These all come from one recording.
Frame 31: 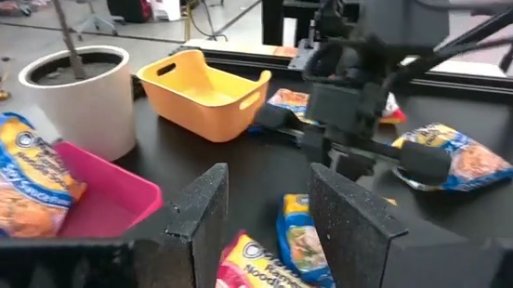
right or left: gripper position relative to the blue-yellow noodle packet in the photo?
right
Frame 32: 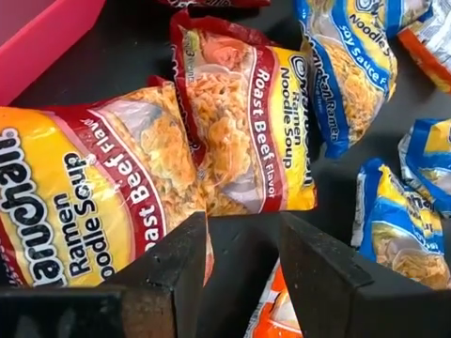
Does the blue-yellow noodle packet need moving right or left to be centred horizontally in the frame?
left
